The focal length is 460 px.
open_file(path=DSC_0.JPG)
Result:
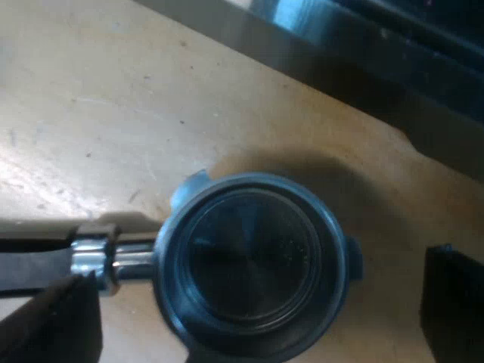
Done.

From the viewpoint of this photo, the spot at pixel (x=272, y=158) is 6.7 inches away.
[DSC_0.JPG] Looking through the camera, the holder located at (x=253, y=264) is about 6.2 inches away.
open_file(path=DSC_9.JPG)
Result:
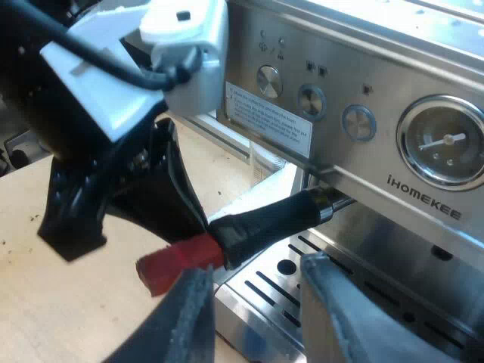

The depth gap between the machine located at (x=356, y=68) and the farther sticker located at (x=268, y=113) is 2.3 inches.
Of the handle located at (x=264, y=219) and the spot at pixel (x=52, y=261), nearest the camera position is the handle located at (x=264, y=219).
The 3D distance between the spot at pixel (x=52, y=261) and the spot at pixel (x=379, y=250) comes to 13.6 inches.
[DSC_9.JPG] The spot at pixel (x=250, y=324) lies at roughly 15.7 inches from the camera.
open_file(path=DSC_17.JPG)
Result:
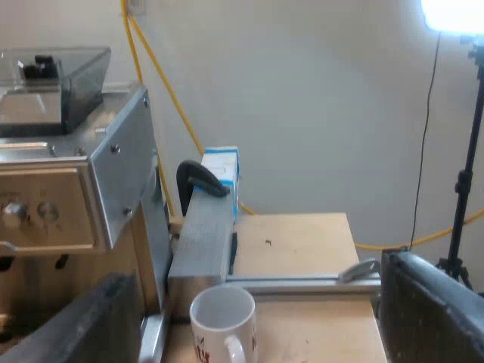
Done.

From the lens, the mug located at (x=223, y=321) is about 24.1 inches away.
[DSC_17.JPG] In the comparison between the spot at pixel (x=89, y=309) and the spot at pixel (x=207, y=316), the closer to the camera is the spot at pixel (x=89, y=309).
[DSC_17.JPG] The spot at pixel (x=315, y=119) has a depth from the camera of 49.0 inches.
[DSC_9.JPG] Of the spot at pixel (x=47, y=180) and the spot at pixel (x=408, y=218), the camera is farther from the spot at pixel (x=47, y=180).
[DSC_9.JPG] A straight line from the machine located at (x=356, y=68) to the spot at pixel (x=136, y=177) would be 4.8 inches long.
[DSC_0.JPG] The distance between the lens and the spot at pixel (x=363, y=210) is 6.7 inches.
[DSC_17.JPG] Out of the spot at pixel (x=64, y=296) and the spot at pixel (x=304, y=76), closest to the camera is the spot at pixel (x=64, y=296).
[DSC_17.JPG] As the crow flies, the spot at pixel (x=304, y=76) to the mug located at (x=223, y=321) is 30.0 inches.
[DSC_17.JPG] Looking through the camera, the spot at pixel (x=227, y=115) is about 49.0 inches away.
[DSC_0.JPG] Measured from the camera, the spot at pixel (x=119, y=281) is 6.2 inches away.
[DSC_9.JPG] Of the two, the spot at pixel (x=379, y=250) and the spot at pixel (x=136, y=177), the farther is the spot at pixel (x=379, y=250).
